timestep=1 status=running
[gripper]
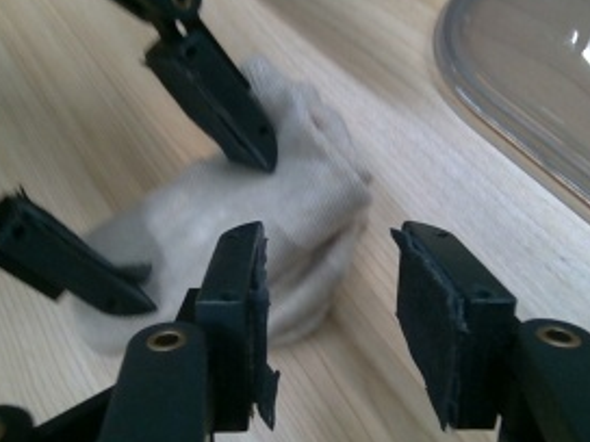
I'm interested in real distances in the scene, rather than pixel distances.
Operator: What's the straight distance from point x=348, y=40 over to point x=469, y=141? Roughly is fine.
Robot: ~6cm
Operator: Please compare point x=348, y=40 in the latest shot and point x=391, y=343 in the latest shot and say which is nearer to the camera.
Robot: Point x=391, y=343 in the latest shot is closer.
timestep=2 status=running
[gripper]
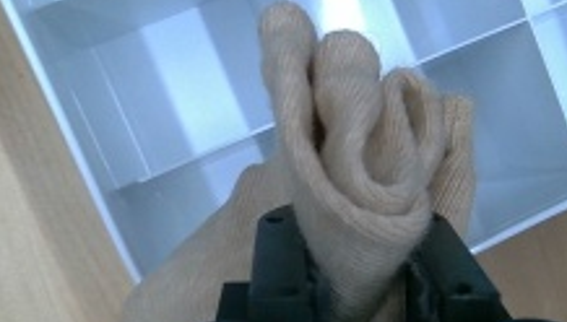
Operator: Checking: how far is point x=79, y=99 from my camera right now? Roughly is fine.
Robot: It's 20cm away.
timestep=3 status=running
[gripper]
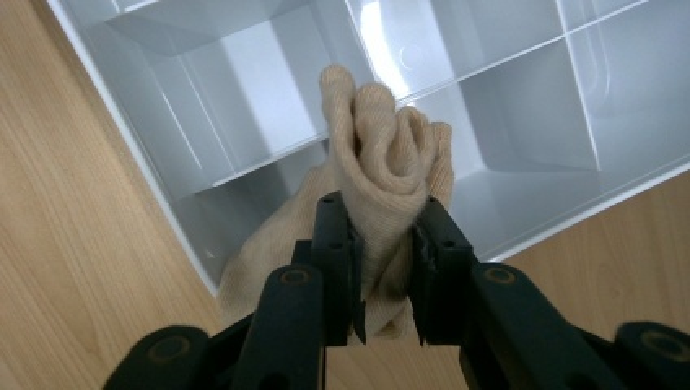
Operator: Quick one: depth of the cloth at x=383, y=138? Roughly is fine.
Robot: 8cm.
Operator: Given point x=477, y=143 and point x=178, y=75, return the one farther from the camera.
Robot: Point x=477, y=143 is deeper.
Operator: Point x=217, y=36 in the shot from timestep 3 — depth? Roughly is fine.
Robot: 16cm.
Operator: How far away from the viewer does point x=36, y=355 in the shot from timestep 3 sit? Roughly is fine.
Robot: It's roughly 18cm from the lens.
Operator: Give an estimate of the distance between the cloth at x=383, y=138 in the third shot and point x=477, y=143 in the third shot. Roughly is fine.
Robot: Estimated: 13cm.
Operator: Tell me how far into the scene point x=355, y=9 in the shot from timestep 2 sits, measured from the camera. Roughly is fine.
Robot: Estimated at 25cm.
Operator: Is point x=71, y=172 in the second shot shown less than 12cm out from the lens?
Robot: nope
